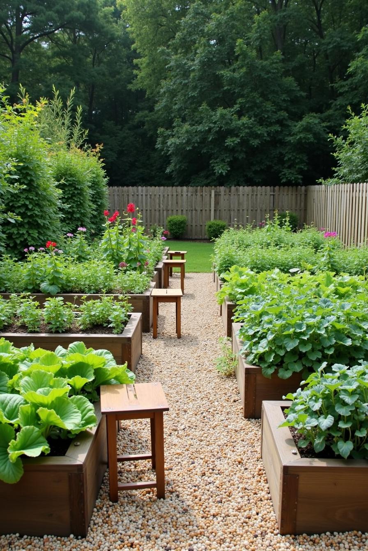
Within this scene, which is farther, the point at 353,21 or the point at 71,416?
the point at 353,21

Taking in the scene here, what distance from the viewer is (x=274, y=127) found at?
19.0 m

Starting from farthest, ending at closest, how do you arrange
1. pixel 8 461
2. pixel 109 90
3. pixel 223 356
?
pixel 109 90, pixel 223 356, pixel 8 461

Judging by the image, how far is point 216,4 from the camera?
72.1 feet

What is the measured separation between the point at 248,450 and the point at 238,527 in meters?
0.73

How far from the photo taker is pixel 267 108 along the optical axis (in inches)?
750

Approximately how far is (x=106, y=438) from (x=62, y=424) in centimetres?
58

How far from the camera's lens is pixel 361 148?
11344mm

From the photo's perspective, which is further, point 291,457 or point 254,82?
point 254,82

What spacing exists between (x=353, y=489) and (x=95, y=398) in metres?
1.46

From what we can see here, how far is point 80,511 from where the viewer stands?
7.18ft

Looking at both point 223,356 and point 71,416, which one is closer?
point 71,416

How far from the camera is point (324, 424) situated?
2133 millimetres

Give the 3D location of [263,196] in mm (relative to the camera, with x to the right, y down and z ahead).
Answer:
(2904, -2904, 17516)

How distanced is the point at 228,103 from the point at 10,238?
1633 centimetres

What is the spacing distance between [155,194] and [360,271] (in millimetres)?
12302

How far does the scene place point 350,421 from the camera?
7.13 ft

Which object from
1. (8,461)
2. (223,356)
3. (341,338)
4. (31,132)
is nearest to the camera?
(8,461)

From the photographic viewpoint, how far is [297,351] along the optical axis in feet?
10.7

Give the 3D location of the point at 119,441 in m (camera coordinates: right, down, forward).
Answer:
(-0.42, 1.07, 3.08)

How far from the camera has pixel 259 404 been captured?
133 inches

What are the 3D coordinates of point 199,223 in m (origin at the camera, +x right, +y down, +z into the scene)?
(0.59, -1.94, 17.77)

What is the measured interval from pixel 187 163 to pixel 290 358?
60.9ft
